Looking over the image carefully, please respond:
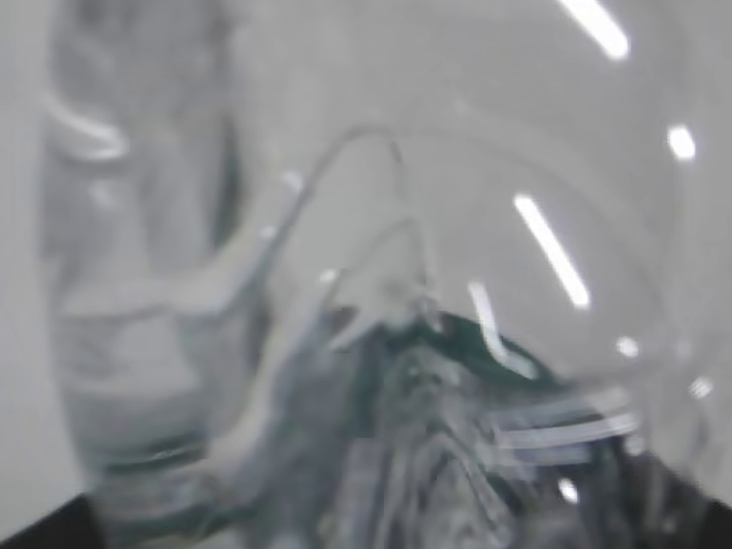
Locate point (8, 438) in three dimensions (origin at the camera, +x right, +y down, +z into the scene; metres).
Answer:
(-0.145, 0.067, 0.271)

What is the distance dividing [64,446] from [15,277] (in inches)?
3.10

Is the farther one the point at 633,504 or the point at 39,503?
the point at 39,503

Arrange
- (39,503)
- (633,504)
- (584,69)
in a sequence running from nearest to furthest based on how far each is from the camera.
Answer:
(633,504) → (39,503) → (584,69)

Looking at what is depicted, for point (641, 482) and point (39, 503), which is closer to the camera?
point (641, 482)

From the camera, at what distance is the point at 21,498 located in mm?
273

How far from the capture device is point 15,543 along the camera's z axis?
7.0 cm

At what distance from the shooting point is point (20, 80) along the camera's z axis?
302mm

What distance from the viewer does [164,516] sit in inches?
3.16

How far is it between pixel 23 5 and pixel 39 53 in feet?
0.072

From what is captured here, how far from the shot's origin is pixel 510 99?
352 millimetres

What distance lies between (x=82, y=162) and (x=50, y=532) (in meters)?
0.279

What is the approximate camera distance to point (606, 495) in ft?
0.267

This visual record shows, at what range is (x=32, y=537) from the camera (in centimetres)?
7.3

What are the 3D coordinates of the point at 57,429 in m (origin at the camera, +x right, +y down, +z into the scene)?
(-0.137, 0.069, 0.298)

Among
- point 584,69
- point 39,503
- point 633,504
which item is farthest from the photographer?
point 584,69

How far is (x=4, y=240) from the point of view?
0.924 feet

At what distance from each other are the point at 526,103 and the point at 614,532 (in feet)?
1.003

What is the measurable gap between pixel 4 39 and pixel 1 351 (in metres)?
0.138

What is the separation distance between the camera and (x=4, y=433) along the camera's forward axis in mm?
270

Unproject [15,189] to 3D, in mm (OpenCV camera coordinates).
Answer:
(-153, -37, 291)

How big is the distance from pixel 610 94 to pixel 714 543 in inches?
12.68
